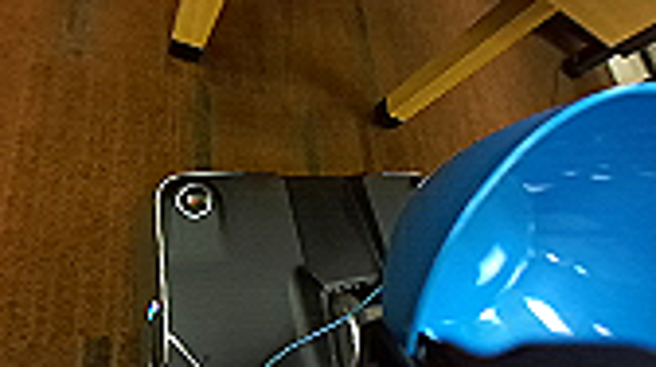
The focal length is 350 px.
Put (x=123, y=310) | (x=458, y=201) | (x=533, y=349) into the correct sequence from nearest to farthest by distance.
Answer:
1. (x=533, y=349)
2. (x=458, y=201)
3. (x=123, y=310)

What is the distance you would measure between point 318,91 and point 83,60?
62.7cm

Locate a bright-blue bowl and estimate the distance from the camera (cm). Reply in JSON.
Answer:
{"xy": [525, 236], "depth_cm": 18.5}

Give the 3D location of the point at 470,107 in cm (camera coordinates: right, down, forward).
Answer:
(63.2, -33.8, 157.2)

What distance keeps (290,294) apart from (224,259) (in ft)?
0.39

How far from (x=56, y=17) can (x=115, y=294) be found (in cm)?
64.2

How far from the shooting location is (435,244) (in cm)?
13.2

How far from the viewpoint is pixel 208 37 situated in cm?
98.9

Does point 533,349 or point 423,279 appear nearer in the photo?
point 533,349

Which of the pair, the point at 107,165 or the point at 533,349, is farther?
the point at 107,165

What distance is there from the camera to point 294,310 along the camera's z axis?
1.833 feet

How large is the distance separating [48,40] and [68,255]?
0.48 m

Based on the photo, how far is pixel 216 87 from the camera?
3.164ft

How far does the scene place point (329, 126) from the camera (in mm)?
1134

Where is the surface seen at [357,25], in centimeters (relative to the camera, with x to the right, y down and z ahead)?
(11.4, -61.2, 137.1)

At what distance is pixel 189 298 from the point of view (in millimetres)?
517

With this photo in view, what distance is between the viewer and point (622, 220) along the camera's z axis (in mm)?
172

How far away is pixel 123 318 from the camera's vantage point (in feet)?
2.31
